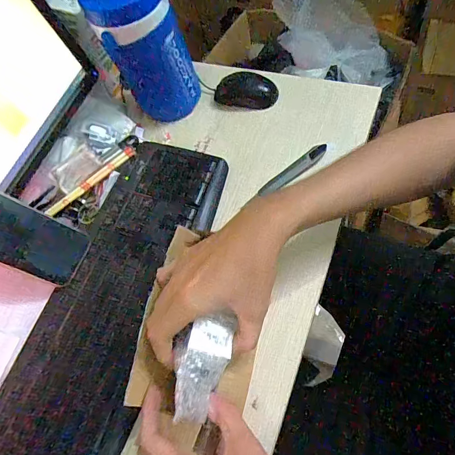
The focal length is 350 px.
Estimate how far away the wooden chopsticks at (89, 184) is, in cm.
51.1
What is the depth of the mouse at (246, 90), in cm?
59.2
